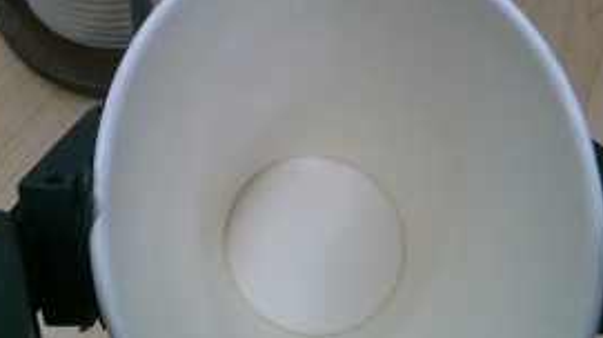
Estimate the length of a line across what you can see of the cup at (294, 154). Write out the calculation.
Real size ≈ 7.1 cm
Edge pixels: (96, 154), (592, 154)
Apparent size = 592 − 96 = 496 px
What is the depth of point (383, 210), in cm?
12.8
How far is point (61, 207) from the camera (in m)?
0.067
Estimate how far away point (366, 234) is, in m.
0.127
